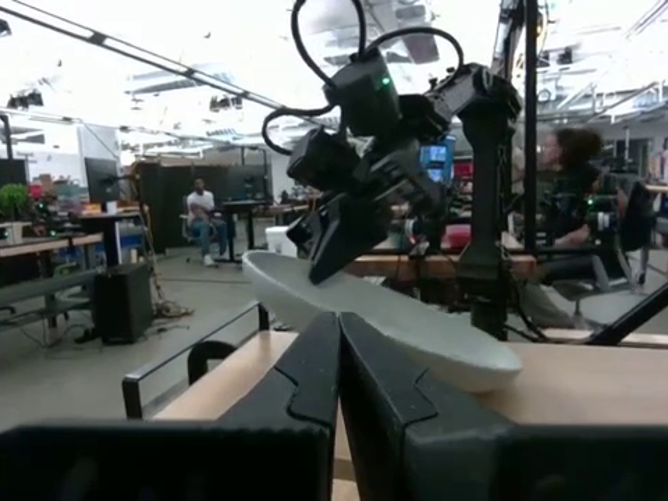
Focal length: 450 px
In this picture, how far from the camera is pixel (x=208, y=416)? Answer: 27.2 centimeters
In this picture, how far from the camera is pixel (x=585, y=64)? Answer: 512.8 centimeters
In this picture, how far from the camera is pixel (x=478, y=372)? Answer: 26.5 centimeters
